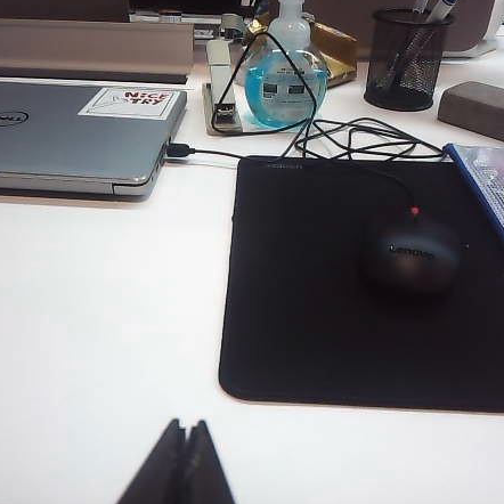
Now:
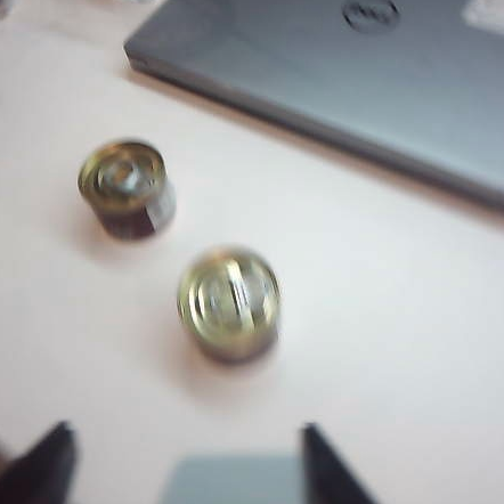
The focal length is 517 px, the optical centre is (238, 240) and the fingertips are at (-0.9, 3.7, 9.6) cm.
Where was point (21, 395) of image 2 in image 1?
out of view
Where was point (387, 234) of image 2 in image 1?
[32, 227]
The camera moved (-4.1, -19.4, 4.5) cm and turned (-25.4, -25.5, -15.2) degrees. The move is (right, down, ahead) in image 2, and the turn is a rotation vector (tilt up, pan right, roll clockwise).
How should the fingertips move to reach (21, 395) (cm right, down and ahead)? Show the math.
Same point in image 1: out of view, so can't triangulate
Depth by eye ≈ 29.0 cm
Right of the camera = (x - centre x) × depth / focal length = (21 - 238) × 29.0 / 517 = -12.2 cm
Down from the camera = (y - centre y) × depth / focal length = (395 - 240) × 29.0 / 517 = 8.7 cm
From the fingertips = (right, down, depth) - fingertips = (-12.2, 8.7, 29.0) - (-0.9, 3.7, 9.6) = (-11.3, 5.0, 19.4) cm
Between the fingers? no
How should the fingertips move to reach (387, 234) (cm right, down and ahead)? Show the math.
Same point in image 1: (32, 227)
Lens distortion: small
Without the rotation = (32, 227) rotated by (25.4, 25.5, 15.2) degrees = (307, -41)
Shift in y = -41 - 234 = -275 px
Pixels from centre = -41 - 240 = -281 px
Depth = (focal length × move down - pixels from centre × move ahead) / shift = (517 × (-19.4) - (-281) × 4.5) / (-275) = (-10029.8 - (-1264.5)) / (-275) = -8765.3 / (-275) = 31.9 cm
Right of the camera = (x - centre x) × depth / focal length = (387 - 238) × 31.9 / 517 = 9.2 cm
Down from the camera = (y - centre y) × depth / focal length = (234 - 240) × 31.9 / 517 = -0.4 cm
From the fingertips = (right, down, depth) - fingertips = (9.2, -0.4, 31.9) - (-0.9, 3.7, 9.6) = (10.1, -4.1, 22.3) cm
Between the fingers? no
